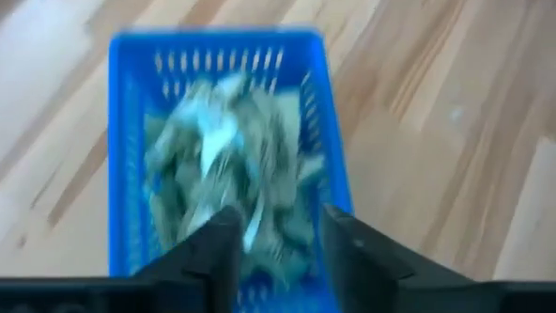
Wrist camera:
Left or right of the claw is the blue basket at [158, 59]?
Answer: left
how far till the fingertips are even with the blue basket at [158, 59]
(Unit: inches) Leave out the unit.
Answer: 3
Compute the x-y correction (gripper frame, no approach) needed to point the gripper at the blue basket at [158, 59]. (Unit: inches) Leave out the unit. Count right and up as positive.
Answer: [-3, 2]
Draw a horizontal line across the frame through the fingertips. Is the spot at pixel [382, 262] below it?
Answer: yes
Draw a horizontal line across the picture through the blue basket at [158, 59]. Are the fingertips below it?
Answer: yes
